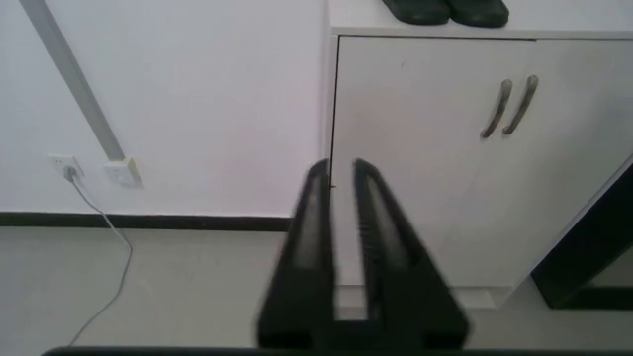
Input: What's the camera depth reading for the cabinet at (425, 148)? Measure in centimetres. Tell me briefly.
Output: Roughly 46.0 centimeters from the viewpoint.
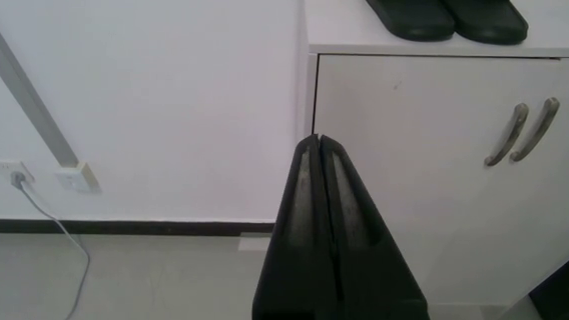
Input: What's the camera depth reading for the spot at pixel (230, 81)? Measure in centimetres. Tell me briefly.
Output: Roughly 60.0 centimeters from the viewpoint.
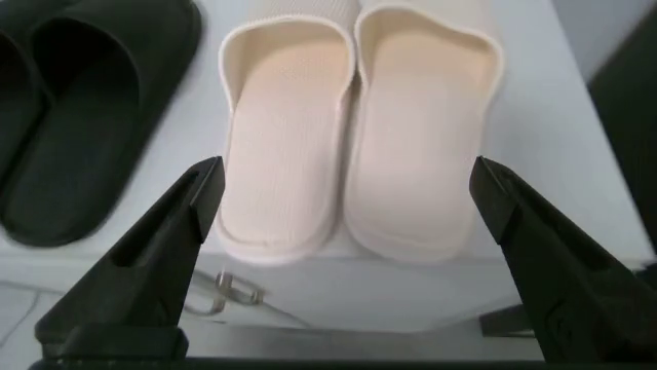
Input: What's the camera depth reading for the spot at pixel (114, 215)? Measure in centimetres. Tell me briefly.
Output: Roughly 25.6 centimeters from the viewpoint.
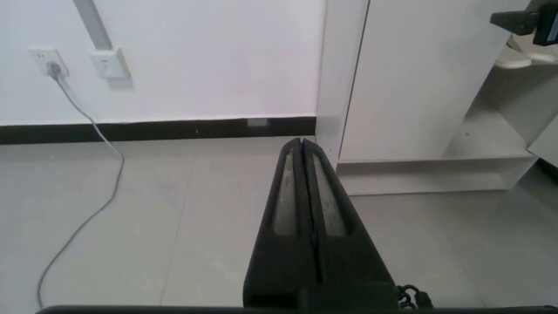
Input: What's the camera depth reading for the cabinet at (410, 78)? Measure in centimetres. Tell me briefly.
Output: Roughly 47.0 centimeters from the viewpoint.
